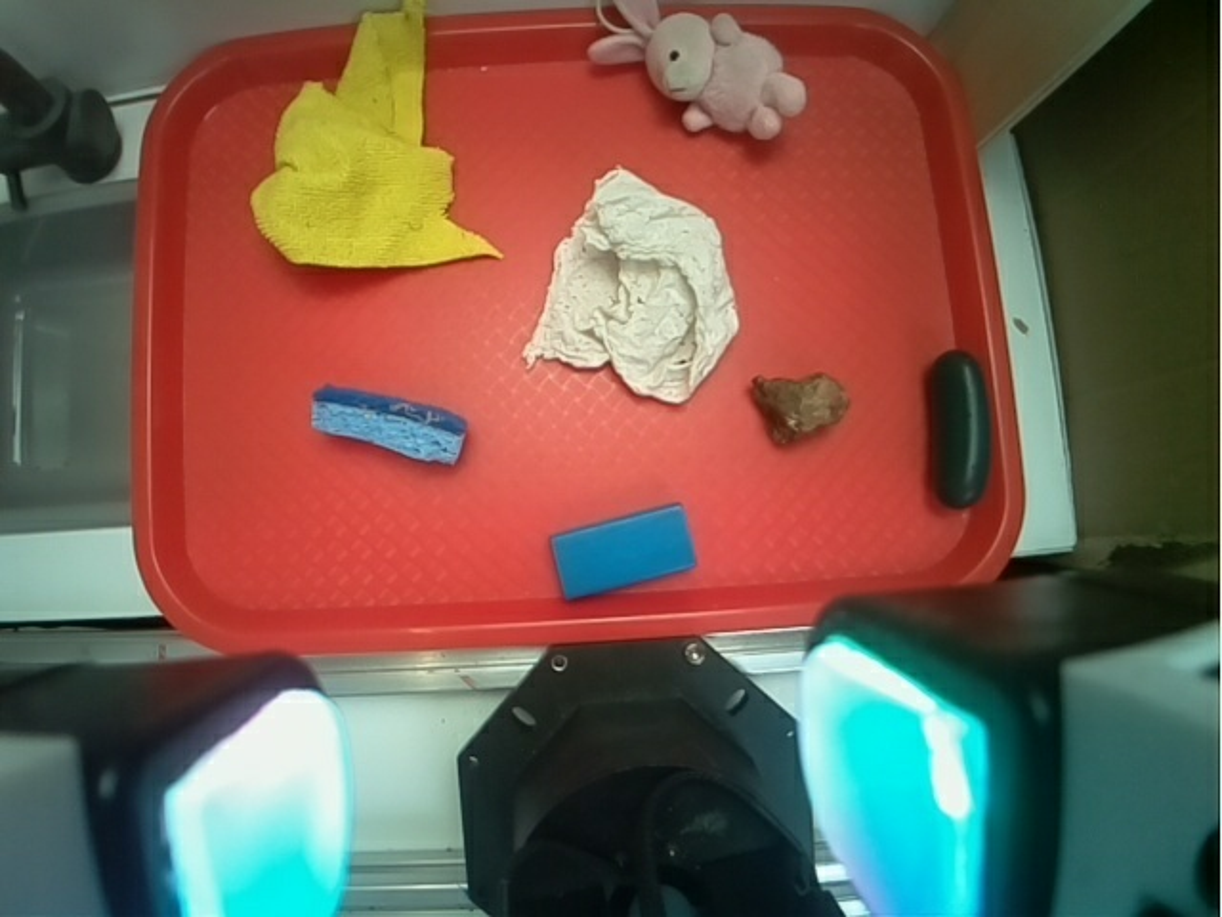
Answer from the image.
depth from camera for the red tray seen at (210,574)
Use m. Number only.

0.281

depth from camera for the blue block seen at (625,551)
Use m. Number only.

0.272

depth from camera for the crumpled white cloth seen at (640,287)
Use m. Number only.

0.276

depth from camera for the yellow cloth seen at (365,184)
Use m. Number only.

0.272

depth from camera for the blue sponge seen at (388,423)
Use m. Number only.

0.264

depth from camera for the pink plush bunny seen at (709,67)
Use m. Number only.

0.280

